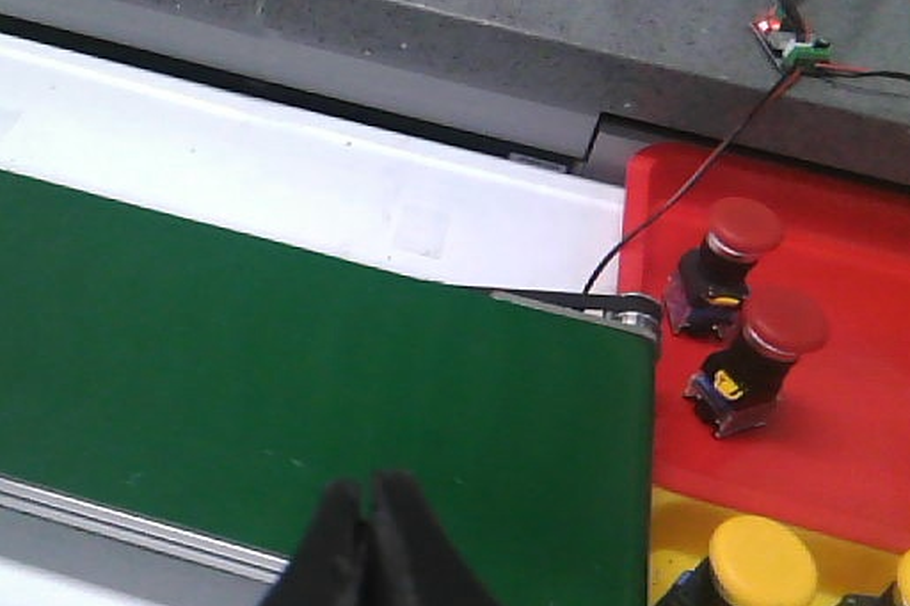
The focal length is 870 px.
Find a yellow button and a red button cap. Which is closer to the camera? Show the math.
Yellow button: pixel (765, 567), depth ≈ 31.1 cm
Red button cap: pixel (784, 322), depth ≈ 39.0 cm
Depths: 31.1 < 39.0
Closer to the camera: yellow button
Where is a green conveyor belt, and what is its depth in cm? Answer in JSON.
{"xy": [173, 370], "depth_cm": 35.0}
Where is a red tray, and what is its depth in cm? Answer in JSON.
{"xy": [839, 464], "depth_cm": 43.2}
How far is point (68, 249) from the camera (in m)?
0.386
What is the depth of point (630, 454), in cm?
34.6
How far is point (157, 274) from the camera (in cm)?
38.2
